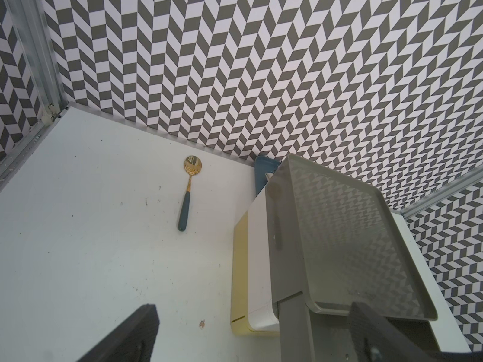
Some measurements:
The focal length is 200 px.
Find the left/right offset of the gold spoon relative to the tips of the gripper. (in metres) Tell me briefly.
For the gold spoon: 0.121 m left.
How far does the arm still need to advance before the fingertips are even with the gold spoon? (in metres) Tell me briefly.
0.399 m forward.
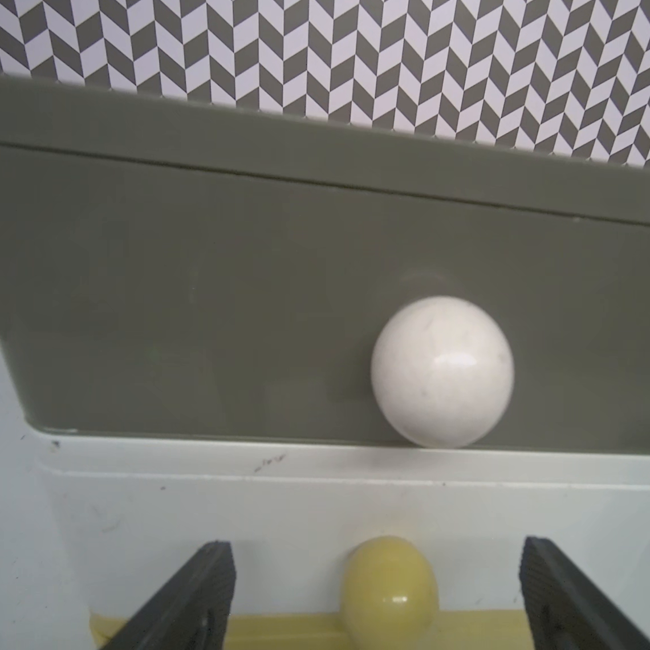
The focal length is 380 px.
Find the left/right offset of the white knob relative to the tips of the gripper. (in metres) Tell me briefly.
For the white knob: 0.016 m right.
